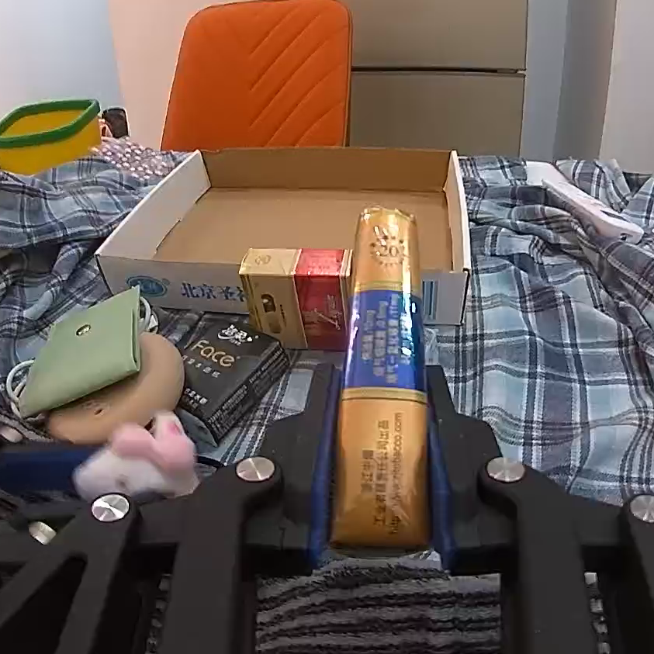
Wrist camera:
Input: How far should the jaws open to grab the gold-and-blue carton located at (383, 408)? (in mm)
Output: 17 mm
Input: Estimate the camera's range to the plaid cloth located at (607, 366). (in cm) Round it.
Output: I'd say 24 cm.
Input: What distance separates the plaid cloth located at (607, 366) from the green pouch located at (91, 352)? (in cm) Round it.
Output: Around 28 cm, point to point.
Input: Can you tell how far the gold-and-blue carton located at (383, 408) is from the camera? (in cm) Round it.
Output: About 9 cm.
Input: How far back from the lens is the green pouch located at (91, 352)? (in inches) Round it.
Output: It's roughly 8 in from the lens.
